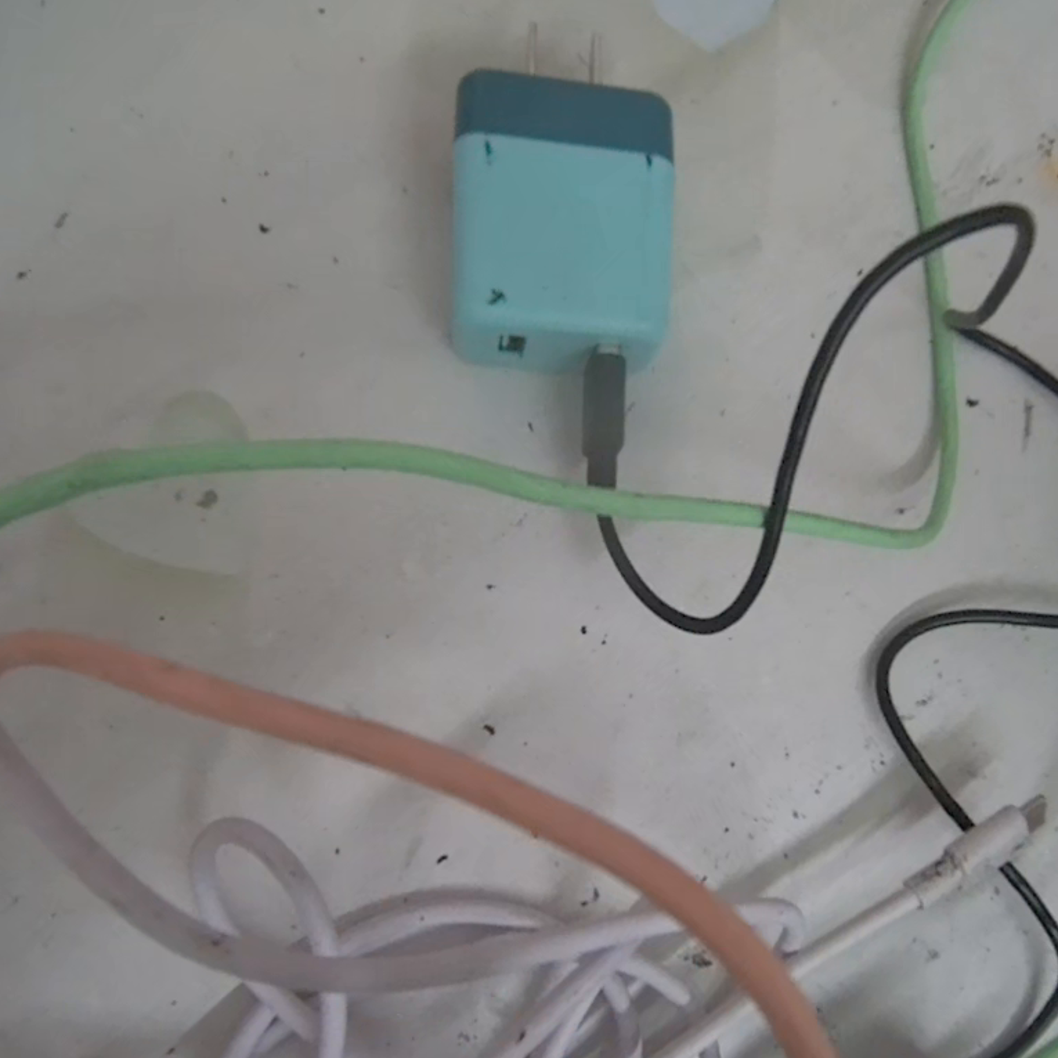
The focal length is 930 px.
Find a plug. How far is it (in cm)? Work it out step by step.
Location: (560, 144)
Opposite edges: (454, 217), (671, 222)
Apparent size = √((671 − 454)² + (222 − 217)²) = 217 px
Physical size ≈ 3.9 cm
Distance from the camera = focal length × physical size / apparent size = 930 × 3.9 / 217 = 16.7 cm
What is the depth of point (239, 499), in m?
0.178
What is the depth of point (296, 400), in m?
0.182
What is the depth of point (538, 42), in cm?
20.1
